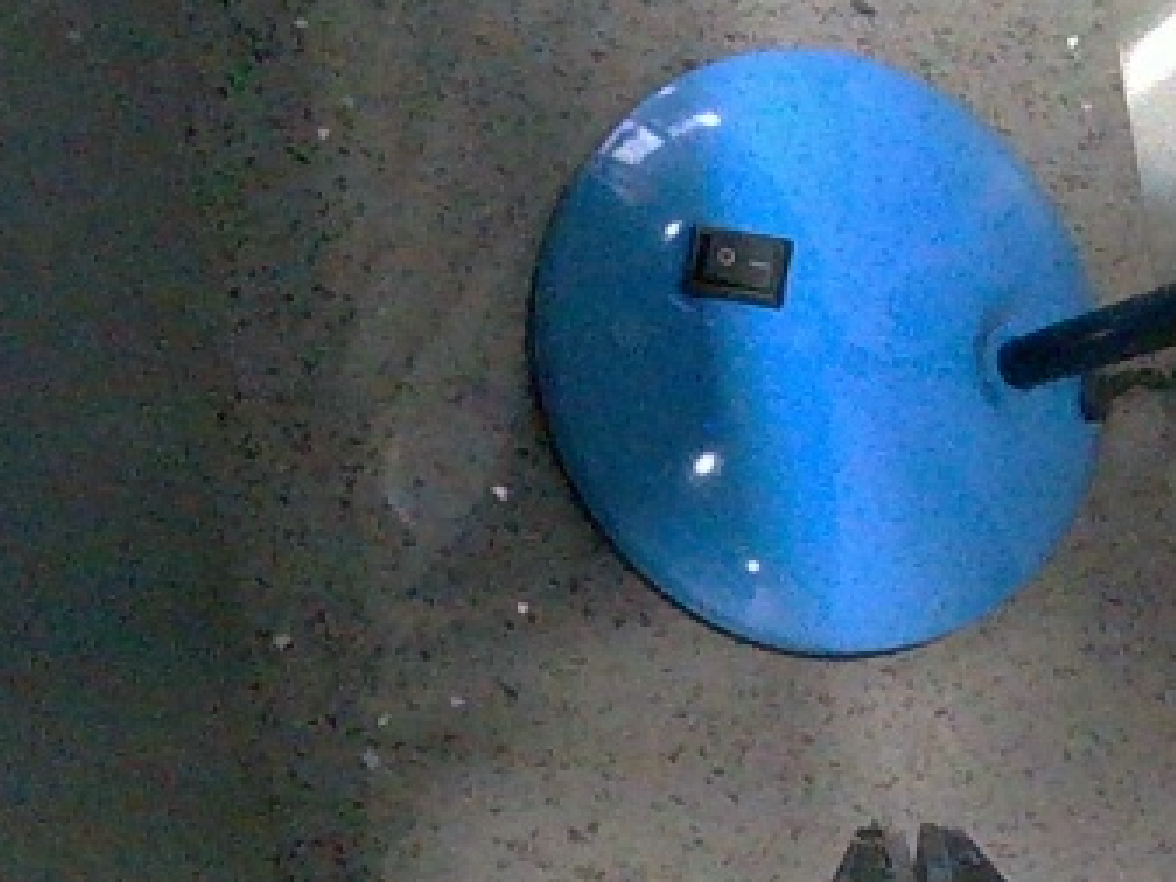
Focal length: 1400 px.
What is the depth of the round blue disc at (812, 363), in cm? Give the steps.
True size ≈ 14.1 cm
Edge pixels: (804, 50), (820, 652)
Size in pixels = √((820 - 804)² + (652 - 50)²) = 602 px
Distance from the camera = focal length · true size / size in pixels = 1400 · 14.1 / 602 = 32.8 cm
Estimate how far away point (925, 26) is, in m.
0.358
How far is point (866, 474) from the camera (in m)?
0.307
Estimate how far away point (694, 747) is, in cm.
30.8
